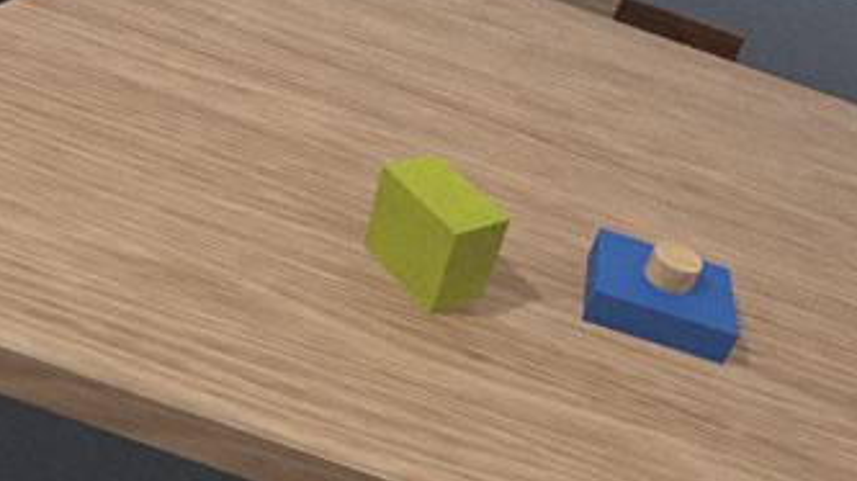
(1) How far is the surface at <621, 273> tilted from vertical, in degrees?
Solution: 90°
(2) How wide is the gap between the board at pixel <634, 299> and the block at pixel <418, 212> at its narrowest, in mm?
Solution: 50 mm
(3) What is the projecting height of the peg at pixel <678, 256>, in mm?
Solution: 14 mm
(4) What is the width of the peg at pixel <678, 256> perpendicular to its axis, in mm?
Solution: 25 mm
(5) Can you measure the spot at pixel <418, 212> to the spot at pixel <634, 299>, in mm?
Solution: 113 mm
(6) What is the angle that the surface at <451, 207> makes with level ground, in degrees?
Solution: 1°
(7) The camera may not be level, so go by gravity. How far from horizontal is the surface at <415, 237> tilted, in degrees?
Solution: 90°
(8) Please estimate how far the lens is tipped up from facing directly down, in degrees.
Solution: 55°
